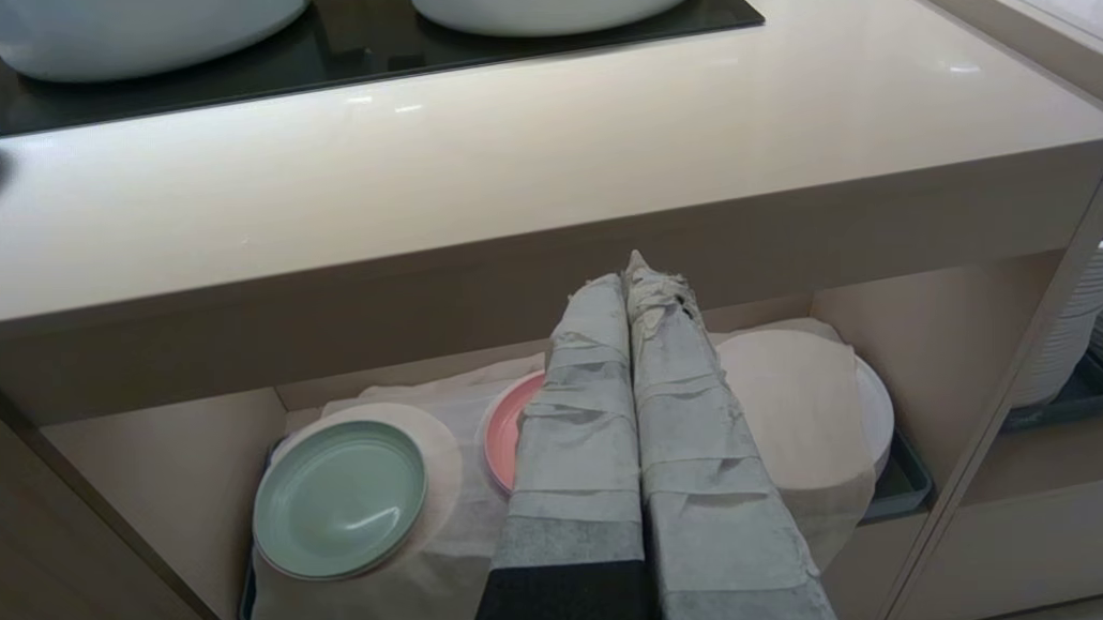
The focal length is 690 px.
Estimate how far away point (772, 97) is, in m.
0.515
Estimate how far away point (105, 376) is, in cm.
43.6
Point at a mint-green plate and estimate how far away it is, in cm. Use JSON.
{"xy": [340, 494], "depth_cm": 76.0}
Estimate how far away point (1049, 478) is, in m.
0.807
